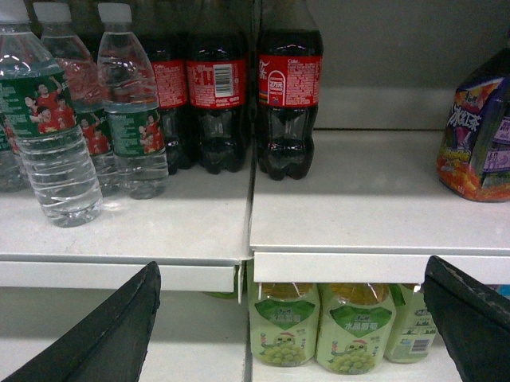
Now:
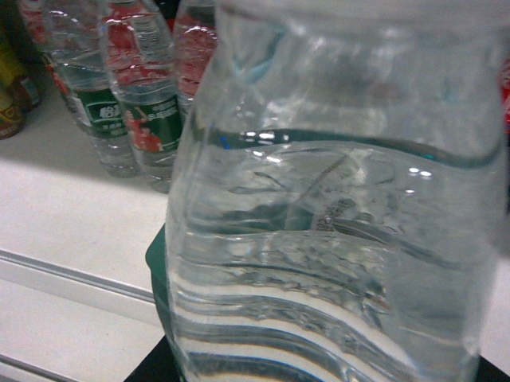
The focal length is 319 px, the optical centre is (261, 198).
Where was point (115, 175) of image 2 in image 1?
[0, 190]
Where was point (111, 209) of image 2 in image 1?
out of view
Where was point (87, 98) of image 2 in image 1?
out of view
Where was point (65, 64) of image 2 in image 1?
out of view
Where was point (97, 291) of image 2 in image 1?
out of view
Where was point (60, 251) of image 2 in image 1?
out of view
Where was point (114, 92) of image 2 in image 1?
out of view
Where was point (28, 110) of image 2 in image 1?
out of view
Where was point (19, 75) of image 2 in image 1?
out of view
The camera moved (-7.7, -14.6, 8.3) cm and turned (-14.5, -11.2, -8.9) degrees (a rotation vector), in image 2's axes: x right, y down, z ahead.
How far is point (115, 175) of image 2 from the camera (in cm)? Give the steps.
Same point in image 1: (0, 190)
Lens distortion: small
Corrected for the turn = (0, 190) rotated by (14.5, 11.2, 8.9) degrees = (91, 80)
Disparity in y = 80 - 175 = -95 px
Pixels from centre = 80 - 198 = -118 px
Depth = (focal length * move down - pixels from centre * move ahead) / disparity = (319 * (-14.6) - (-118) * 8.3) / (-95) = (-4657.4 - (-979.4)) / (-95) = -3678 / (-95) = 38.7 cm
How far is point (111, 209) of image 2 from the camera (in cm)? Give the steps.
Same point in image 1: out of view, so can't triangulate
Depth by eye: about 35.0 cm
